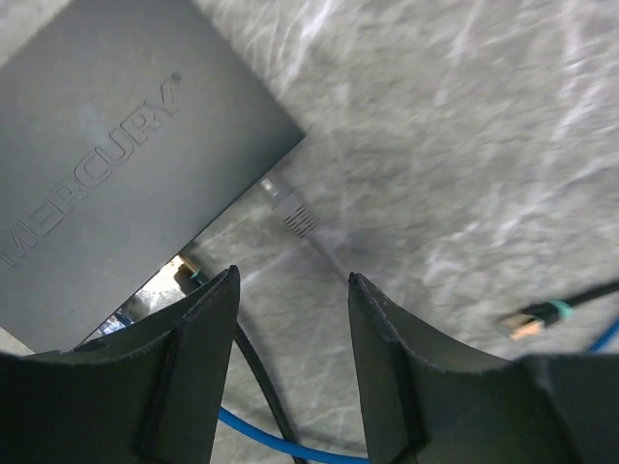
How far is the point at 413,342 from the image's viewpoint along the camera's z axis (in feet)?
0.264

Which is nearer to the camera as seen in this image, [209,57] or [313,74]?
[209,57]

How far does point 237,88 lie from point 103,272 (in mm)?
101

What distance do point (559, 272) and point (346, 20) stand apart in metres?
0.195

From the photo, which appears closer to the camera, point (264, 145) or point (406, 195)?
point (264, 145)

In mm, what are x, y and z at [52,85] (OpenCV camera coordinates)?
(-103, -60, 151)

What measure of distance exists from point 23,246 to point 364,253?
0.162 m

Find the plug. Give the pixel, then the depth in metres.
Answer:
(281, 198), 0.183 metres

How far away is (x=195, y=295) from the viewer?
0.113 m

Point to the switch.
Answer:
(127, 164)

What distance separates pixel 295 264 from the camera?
20.7 centimetres

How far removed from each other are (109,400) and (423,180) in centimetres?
18.7

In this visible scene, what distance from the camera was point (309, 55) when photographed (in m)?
0.186

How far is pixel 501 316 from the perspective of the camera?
0.768 ft

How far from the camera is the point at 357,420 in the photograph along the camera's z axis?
0.767 ft

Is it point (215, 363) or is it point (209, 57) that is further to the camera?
point (209, 57)

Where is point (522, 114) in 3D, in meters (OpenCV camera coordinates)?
(0.119, -0.067, 0.209)

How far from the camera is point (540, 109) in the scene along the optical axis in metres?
0.210

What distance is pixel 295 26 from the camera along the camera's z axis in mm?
182
